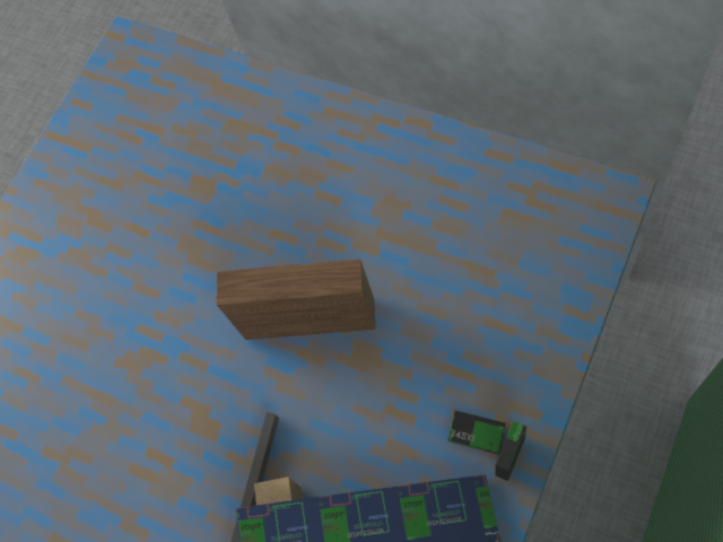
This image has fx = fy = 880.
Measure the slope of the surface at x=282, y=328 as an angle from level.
90°
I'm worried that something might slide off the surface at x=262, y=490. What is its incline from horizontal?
0°
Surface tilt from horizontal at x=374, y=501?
20°
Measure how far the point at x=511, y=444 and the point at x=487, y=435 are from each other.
6.1 cm
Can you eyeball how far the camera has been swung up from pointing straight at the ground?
24°
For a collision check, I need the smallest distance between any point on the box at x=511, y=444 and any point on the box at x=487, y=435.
0.5 cm
